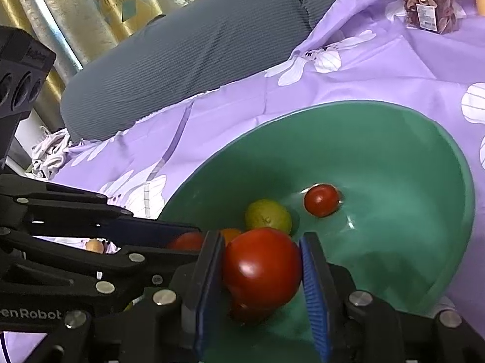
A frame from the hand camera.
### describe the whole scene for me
A black robot gripper has its fingers around a shiny red, tomato-like item at a green bowl. The bowl holds a few other small round items in red, orange and yellow-green, and it sits on a purple cloth with white flowers. Behind it are a dark grey padded object and a shiny gold-coloured surface, with a small packaged item at the top right.

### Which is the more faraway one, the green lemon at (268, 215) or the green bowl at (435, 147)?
the green lemon

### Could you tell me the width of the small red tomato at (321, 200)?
3.0 centimeters

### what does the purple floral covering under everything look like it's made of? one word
Fabric

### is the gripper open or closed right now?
It's partly closed, with its fingers around a round red item.

